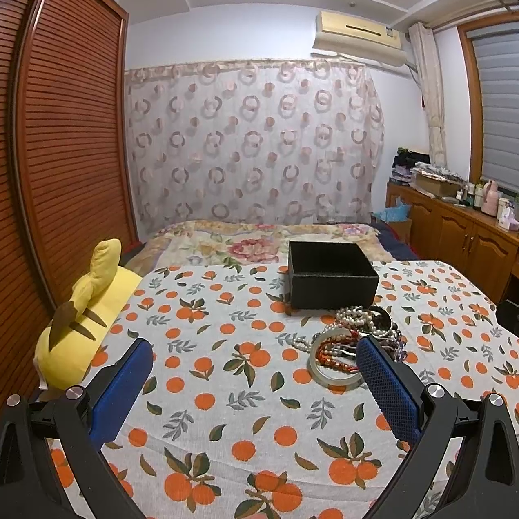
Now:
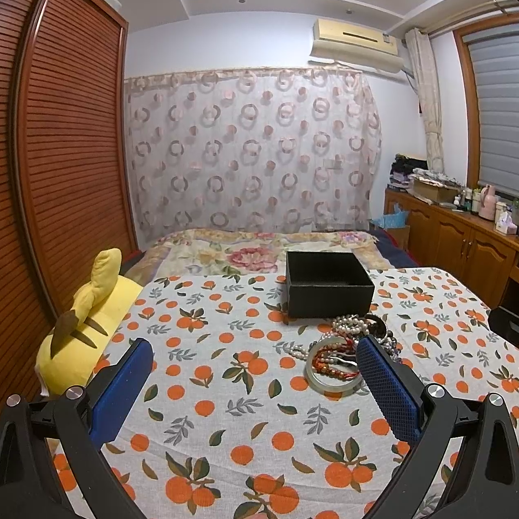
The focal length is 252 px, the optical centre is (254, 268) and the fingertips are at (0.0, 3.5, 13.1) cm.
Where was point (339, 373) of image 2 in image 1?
[344, 366]
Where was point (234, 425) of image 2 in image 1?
[235, 419]
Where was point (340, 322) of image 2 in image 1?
[344, 313]
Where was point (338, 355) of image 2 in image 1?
[342, 347]
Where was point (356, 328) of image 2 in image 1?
[360, 320]
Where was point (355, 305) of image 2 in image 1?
[359, 296]
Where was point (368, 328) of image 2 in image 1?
[373, 319]
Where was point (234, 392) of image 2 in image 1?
[235, 384]
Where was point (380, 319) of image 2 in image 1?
[384, 311]
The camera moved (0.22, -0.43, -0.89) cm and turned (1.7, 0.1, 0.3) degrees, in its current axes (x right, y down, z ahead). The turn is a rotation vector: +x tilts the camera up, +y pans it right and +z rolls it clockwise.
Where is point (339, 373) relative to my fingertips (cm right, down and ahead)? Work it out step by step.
Same point in image 1: (344, 366)
Lens distortion: too large to triangulate
Depth ≈ 26.2 cm
Right of the camera ≈ 9.9 cm
Down from the camera ≈ 12.2 cm
Offset = (right, down, depth) - fingertips = (9.9, 12.2, 26.2) - (0.0, 3.5, 13.1) = (9.9, 8.7, 13.1) cm
Is that point where the fingertips would close? no
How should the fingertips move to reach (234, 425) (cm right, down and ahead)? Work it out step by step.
Same point in image 1: (235, 419)
Lens distortion: too large to triangulate
Depth ≈ 21.4 cm
Right of the camera ≈ -2.0 cm
Down from the camera ≈ 15.5 cm
Offset = (right, down, depth) - fingertips = (-2.0, 15.5, 21.4) - (0.0, 3.5, 13.1) = (-2.0, 12.0, 8.3) cm
Is that point where the fingertips would close? no
